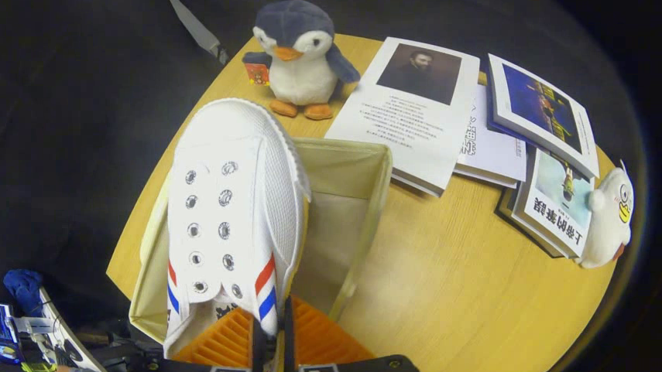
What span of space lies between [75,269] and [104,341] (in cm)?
74.3

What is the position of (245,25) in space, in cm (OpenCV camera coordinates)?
(-23.7, -61.5, 64.0)

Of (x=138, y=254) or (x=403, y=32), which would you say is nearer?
(x=138, y=254)

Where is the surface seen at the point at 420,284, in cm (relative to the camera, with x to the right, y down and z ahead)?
(13.2, 15.3, 31.8)

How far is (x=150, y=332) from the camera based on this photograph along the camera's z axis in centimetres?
18.3

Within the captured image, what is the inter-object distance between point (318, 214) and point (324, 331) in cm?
25.9

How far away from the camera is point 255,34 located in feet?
0.873

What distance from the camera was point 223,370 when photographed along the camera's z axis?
0.178 feet

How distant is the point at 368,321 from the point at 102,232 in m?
0.948

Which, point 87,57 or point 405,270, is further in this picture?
point 87,57

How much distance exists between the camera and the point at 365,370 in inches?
2.40

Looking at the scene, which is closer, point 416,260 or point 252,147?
point 252,147

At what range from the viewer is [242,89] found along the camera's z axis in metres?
0.488

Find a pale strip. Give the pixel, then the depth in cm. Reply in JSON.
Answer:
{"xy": [193, 25], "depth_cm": 68.3}

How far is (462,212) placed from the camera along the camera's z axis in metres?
0.344

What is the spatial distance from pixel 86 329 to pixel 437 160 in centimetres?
155.0

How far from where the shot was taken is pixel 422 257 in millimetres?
331

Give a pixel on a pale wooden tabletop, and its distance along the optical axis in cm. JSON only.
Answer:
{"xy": [452, 284], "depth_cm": 31.1}

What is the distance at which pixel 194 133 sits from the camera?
0.123 metres
